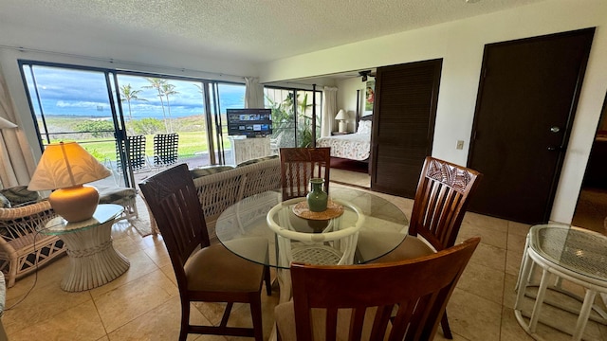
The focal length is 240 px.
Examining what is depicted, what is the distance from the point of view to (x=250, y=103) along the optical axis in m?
5.56

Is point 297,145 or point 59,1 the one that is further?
point 297,145

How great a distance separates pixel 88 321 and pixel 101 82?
357 centimetres

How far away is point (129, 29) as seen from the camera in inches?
122

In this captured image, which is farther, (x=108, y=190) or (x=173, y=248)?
(x=108, y=190)

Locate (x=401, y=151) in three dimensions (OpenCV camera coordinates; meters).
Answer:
(1.47, -0.29, 3.59)

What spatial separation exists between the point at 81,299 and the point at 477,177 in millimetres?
2741

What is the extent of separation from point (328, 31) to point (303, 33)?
1.13 ft

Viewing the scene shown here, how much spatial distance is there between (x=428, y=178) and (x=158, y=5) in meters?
2.97

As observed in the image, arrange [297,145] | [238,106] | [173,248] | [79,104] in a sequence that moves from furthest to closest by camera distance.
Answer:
[297,145], [238,106], [79,104], [173,248]

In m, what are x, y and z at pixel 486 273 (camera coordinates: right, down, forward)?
(1.50, 0.84, 1.96)

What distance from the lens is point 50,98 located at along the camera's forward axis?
3.38 metres

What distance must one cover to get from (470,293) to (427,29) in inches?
120

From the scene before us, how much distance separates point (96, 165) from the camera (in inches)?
70.7

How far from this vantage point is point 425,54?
10.4 feet

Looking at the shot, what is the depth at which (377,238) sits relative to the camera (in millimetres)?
1465

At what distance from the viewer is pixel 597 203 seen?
337 centimetres

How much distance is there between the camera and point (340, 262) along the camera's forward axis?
132 cm

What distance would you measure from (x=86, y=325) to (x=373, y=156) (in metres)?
3.65

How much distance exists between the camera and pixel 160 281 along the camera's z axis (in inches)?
76.0

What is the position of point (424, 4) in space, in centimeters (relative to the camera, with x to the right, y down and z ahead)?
(123, -169, 244)

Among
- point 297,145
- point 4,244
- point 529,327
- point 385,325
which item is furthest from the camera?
point 297,145

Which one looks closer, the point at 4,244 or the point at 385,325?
the point at 385,325
